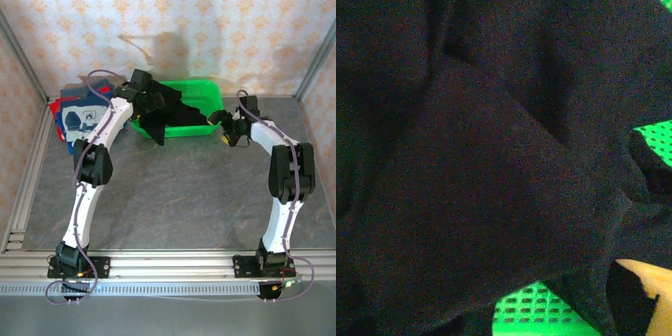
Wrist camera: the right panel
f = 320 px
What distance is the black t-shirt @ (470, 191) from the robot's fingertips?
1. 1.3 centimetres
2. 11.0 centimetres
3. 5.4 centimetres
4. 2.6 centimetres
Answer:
4
